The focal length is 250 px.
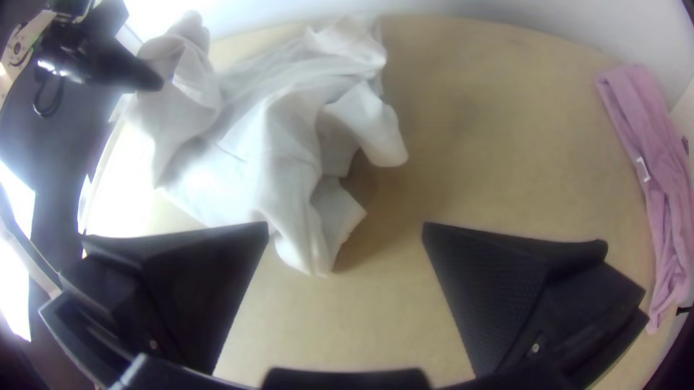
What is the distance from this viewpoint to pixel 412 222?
0.626ft

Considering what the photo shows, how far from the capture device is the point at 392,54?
27.3 cm

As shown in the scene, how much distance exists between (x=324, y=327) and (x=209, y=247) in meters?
0.15

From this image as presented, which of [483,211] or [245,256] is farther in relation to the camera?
[483,211]

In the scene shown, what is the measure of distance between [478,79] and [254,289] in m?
0.31

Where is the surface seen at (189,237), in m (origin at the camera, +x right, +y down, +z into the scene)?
(-0.048, 0.022, 0.062)

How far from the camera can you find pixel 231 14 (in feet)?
1.65

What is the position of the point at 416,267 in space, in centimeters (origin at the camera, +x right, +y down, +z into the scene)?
(5.3, 7.9, 17.5)

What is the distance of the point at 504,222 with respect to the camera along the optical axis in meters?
0.17

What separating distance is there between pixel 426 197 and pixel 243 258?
0.15m

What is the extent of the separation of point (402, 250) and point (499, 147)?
0.406 ft

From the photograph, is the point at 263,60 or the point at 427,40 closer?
the point at 427,40

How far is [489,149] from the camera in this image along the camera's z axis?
194 millimetres

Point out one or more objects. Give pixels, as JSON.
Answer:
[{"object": "shirt", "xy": [296, 165]}]

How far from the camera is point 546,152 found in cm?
17.3

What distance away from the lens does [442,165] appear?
0.20 m

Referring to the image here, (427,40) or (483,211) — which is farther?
(427,40)

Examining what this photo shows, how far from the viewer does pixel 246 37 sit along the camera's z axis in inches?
16.10
